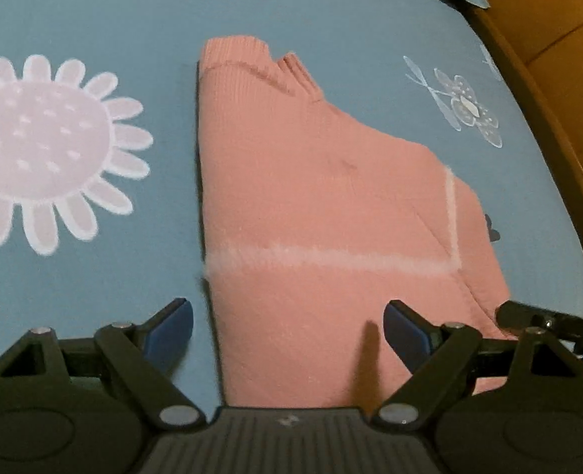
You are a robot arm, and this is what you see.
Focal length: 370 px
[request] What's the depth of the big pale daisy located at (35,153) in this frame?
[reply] 16.3 cm
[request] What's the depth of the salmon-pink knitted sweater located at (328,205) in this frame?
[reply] 19.9 cm
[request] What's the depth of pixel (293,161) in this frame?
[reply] 20.1 cm
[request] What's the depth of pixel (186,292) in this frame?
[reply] 18.6 cm
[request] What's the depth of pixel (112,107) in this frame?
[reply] 20.0 cm
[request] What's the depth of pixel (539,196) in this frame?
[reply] 54.4 cm
